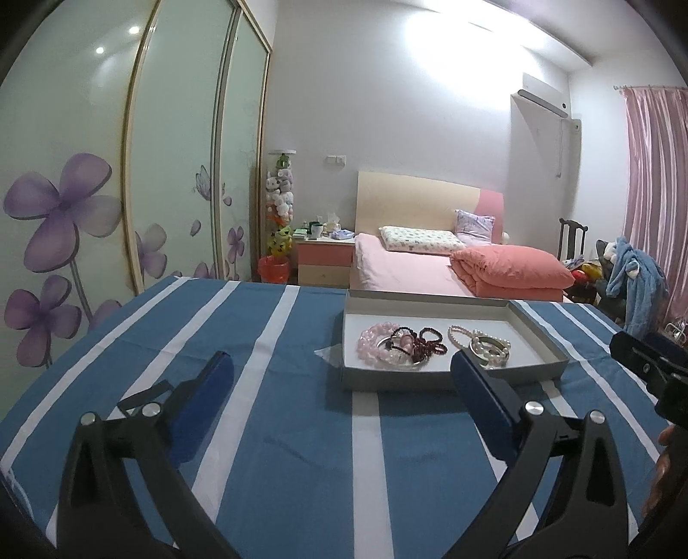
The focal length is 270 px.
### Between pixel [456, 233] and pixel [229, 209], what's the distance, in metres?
1.90 metres

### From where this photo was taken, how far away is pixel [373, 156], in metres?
2.14 metres

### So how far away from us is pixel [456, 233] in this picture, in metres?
2.22 metres

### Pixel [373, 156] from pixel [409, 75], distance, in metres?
0.93 metres

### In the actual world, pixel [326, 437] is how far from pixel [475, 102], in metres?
2.86 metres

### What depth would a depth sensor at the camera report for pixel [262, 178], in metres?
2.13 metres

